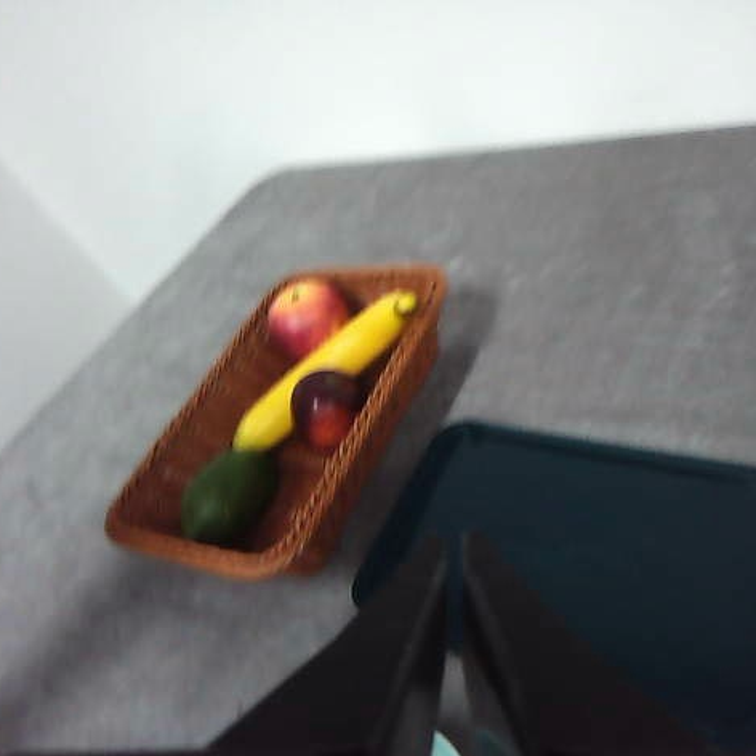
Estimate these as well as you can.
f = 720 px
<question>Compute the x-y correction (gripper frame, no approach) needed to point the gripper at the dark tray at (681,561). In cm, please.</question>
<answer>In the gripper frame, pointing the fingers straight at the dark tray at (681,561) calls for a shift of 13.3 centimetres right and 17.5 centimetres down.</answer>
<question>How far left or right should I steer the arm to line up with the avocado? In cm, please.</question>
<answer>To be in line with the avocado, the fingertips should slide 15.5 centimetres left.</answer>
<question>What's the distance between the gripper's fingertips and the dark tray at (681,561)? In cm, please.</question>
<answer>Distance from the fingertips to the dark tray: 33.0 centimetres.</answer>
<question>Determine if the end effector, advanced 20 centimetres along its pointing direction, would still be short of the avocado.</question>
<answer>Yes</answer>
